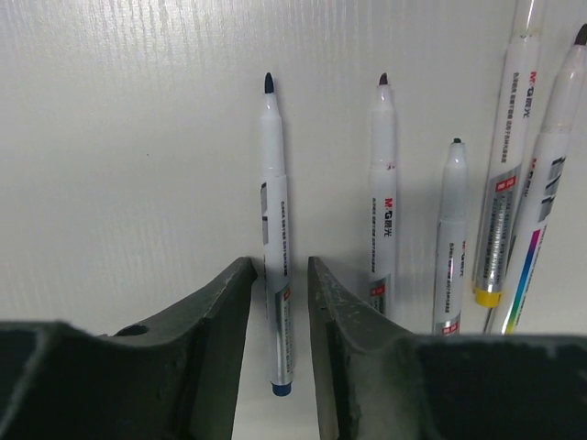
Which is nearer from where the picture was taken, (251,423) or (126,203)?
(126,203)

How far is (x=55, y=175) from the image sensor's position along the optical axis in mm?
138

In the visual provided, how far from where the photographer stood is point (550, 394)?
3.1cm

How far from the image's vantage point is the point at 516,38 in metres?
0.12

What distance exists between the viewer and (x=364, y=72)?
0.13m

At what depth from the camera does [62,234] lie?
0.15 metres

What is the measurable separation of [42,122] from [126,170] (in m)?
0.03

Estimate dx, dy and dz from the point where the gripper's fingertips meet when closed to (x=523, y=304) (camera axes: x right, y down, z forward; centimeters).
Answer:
(9.9, 1.7, 0.5)

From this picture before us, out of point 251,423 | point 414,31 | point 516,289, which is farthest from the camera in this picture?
point 251,423

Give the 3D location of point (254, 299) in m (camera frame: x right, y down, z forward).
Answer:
(-0.016, 0.033, 0.154)

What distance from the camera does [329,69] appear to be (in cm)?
12.6

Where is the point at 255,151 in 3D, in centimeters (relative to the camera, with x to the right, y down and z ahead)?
(-1.4, -2.7, 13.5)

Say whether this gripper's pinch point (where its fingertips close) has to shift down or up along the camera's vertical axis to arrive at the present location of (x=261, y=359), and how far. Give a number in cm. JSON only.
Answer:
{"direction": "down", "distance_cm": 4.4}

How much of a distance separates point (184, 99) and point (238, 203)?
4.3 cm

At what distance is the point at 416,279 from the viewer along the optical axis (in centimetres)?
15.1

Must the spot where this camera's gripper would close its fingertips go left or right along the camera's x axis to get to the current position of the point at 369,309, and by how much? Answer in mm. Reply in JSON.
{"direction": "right", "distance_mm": 18}

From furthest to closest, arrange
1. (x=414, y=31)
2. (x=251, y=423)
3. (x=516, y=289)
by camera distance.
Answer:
1. (x=251, y=423)
2. (x=516, y=289)
3. (x=414, y=31)

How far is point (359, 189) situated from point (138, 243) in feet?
0.30

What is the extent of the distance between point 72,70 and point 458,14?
0.446 feet

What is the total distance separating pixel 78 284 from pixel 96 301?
10 mm

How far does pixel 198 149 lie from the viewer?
0.14 metres

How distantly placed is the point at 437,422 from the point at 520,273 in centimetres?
13.7

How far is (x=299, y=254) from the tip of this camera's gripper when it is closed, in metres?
0.006

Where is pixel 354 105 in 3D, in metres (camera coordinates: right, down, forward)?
(0.022, -0.042, 0.130)

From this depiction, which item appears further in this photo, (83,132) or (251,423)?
(251,423)

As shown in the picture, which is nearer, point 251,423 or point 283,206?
point 283,206

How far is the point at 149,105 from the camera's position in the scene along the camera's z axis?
0.428 ft
